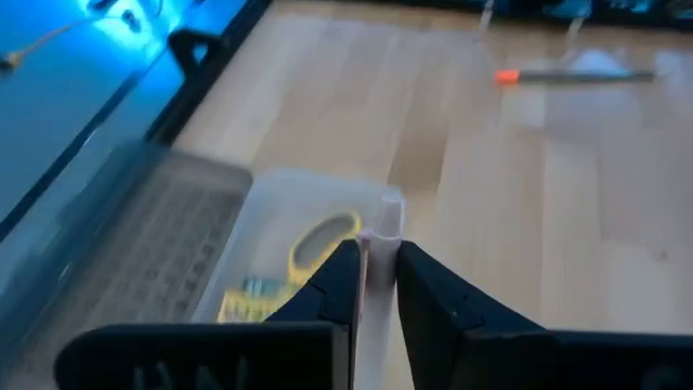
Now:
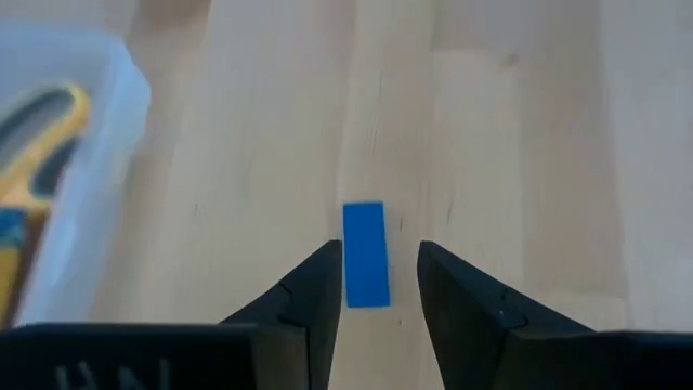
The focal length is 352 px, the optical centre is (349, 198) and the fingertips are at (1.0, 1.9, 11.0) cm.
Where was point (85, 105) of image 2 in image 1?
[359, 226]
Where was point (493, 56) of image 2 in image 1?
[649, 251]
